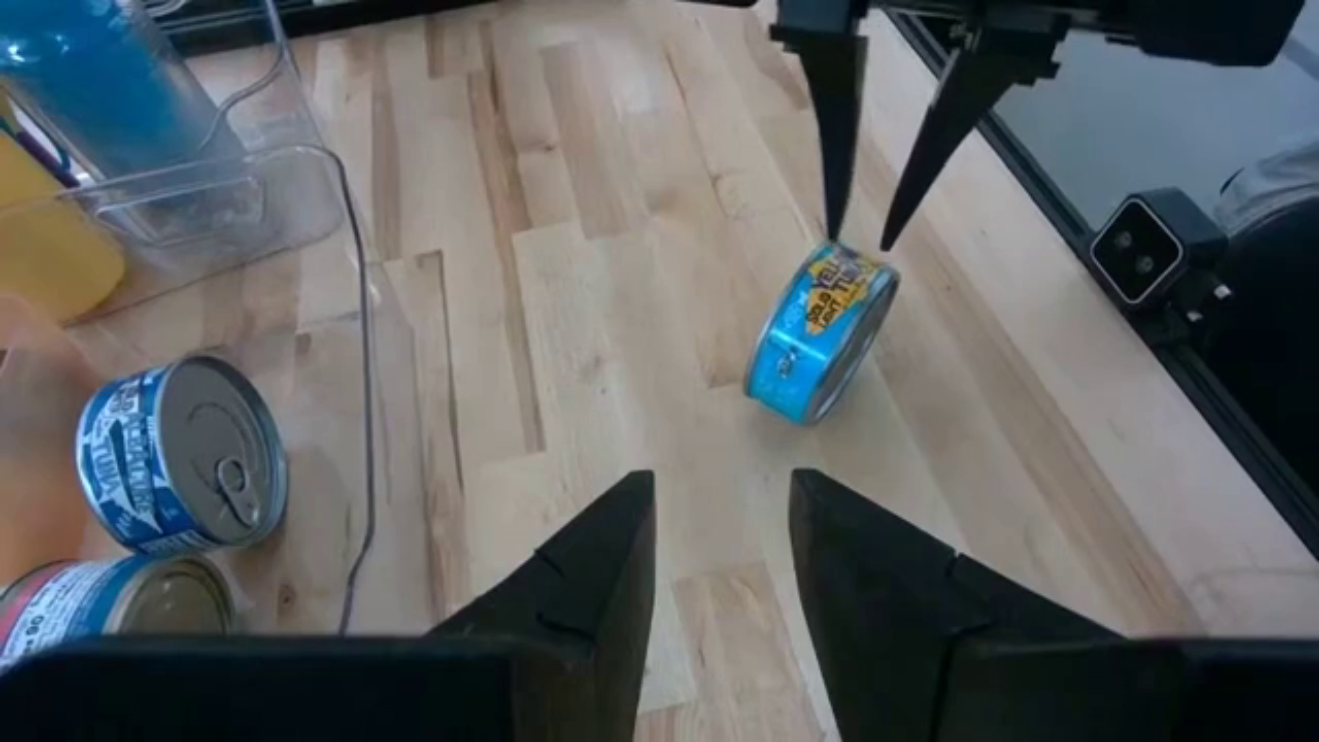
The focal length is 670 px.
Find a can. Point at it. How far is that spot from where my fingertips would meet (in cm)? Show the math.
Where the fingertips would meet: at (727, 493), depth ~ 11.0 cm
Can: at (821, 328), depth ~ 27.4 cm
Ahead = object depth - fingertip depth = 27.4 - 11.0 = 16.4 cm
Right of the fingertips ~ 5.4 cm
Down from the fingertips ~ -3.9 cm
Straight-line distance = sqrt(ahead**2 + right**2 + down**2) = sqrt(16.4**2 + 5.4**2 + (-3.9)**2) = 17.7 cm
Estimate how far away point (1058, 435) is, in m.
0.325
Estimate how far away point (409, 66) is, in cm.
52.3
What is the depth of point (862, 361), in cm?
35.5
